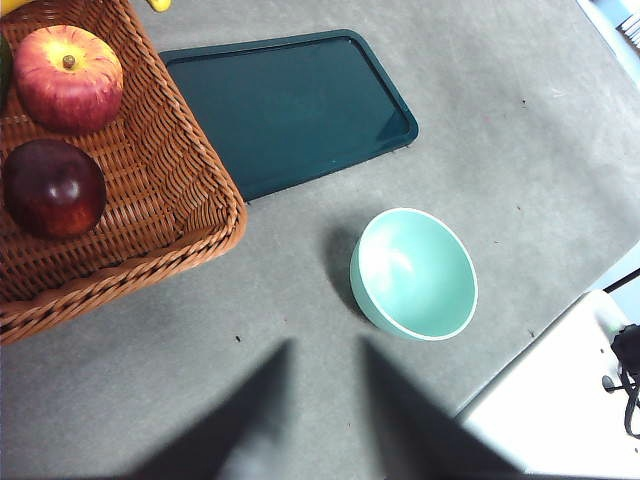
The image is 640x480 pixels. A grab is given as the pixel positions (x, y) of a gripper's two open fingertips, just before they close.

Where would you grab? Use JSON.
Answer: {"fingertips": [[405, 295], [452, 358]]}

